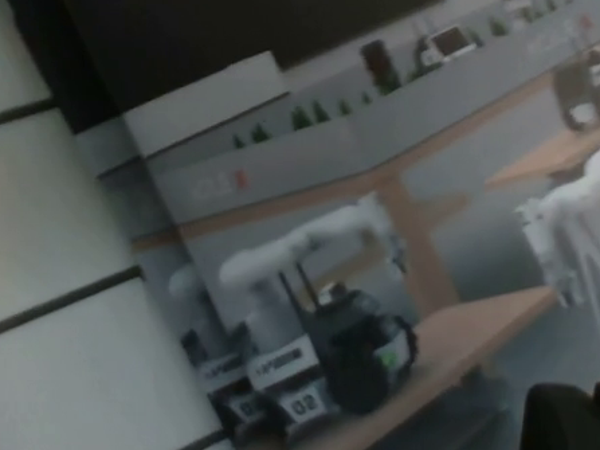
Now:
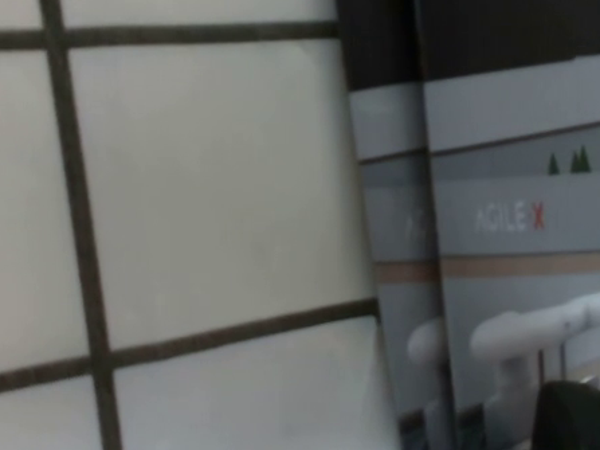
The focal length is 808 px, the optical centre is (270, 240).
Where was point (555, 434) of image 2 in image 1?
on the gripper
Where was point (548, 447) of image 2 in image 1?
on the gripper
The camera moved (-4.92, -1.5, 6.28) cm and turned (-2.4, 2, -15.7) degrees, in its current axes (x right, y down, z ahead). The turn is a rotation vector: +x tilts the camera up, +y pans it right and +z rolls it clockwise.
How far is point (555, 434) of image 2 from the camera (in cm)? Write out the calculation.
Match in image 1: it moves with the camera, so can't triangulate
Depth by eye ≈ 10.1 cm
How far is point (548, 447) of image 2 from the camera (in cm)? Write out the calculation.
Match in image 1: it moves with the camera, so can't triangulate
Depth by eye ≈ 10.5 cm
